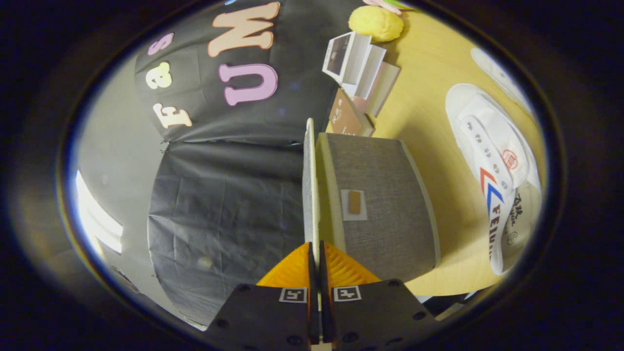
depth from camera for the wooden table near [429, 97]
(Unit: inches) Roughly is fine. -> I'd say 7 in.
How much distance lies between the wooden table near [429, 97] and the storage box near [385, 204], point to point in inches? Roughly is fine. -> Estimated: 9 in.
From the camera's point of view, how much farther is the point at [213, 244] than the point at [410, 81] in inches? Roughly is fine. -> 20 in, approximately.
